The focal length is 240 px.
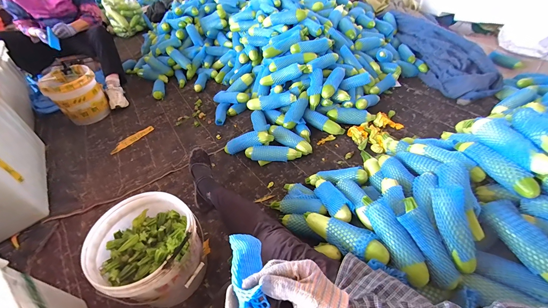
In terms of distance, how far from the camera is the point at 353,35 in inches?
56.39

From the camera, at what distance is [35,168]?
102.9 cm

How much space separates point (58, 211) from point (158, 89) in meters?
0.871

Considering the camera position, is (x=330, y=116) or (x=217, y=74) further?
(x=217, y=74)

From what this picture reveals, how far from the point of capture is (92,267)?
1.934 feet

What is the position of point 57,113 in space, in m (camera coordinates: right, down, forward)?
(-1.306, -0.242, 1.469)

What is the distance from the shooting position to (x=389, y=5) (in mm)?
1875

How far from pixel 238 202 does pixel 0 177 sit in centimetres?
79.2

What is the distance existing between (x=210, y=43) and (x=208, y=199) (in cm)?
133.7

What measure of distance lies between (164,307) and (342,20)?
170.1cm

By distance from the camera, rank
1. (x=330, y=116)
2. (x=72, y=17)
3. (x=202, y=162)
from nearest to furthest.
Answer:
(x=202, y=162)
(x=330, y=116)
(x=72, y=17)

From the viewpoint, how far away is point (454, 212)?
1.827 feet

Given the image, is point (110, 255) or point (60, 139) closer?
point (110, 255)

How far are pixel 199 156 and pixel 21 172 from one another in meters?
0.653

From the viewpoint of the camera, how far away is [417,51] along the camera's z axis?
148.4cm

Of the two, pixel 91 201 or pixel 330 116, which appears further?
pixel 330 116

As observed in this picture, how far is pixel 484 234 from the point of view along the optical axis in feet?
1.895

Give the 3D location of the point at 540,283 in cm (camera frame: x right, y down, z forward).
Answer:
(56.9, 27.6, 51.9)

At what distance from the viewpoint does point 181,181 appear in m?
1.064

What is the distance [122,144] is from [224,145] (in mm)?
561

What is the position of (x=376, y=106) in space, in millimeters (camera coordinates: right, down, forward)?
(561, -260, 1326)

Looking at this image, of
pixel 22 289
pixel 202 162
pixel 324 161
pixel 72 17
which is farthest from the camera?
pixel 72 17

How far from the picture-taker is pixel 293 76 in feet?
4.076
